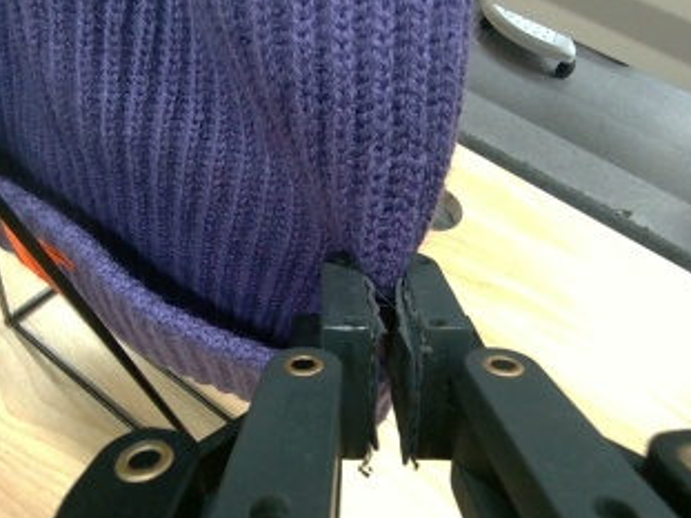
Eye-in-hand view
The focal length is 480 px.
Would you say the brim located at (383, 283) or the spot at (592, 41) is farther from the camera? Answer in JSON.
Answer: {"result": "spot at (592, 41)"}
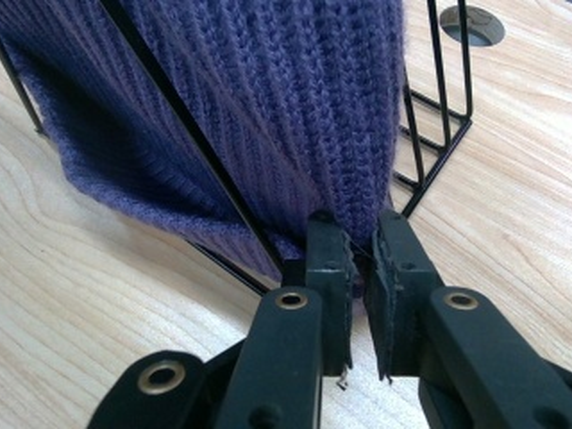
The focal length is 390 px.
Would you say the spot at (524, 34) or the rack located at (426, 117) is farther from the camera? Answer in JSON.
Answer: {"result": "spot at (524, 34)"}
